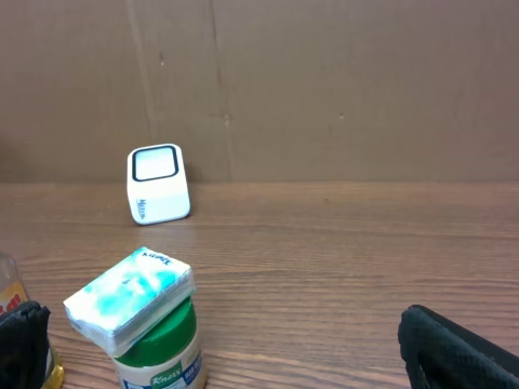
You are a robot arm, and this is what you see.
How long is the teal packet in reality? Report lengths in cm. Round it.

7

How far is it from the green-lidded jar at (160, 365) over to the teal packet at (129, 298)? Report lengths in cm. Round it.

5

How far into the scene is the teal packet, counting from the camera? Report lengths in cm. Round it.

22

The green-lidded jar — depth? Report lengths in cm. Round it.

23

